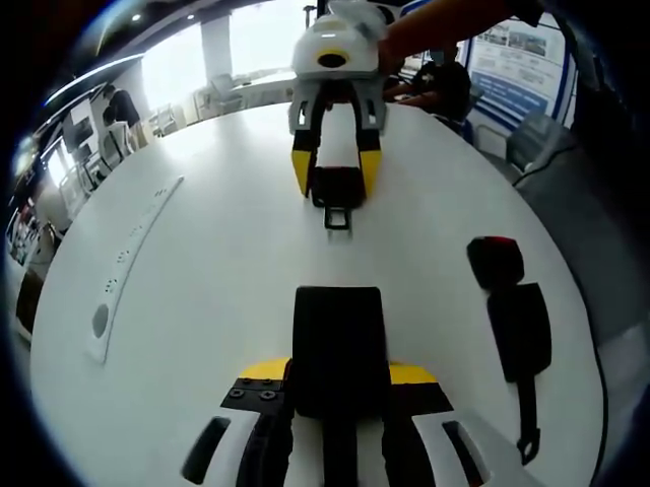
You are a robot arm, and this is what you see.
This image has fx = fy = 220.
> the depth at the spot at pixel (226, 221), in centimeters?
approx. 20.1 cm
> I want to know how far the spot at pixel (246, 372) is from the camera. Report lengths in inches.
approx. 3.3 in
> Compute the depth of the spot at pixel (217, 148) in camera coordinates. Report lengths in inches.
approx. 12.9 in
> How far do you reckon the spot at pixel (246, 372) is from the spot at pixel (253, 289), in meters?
approx. 0.080 m
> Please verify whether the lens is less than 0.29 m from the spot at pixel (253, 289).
yes
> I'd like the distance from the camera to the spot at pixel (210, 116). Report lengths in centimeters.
approx. 281.1 cm
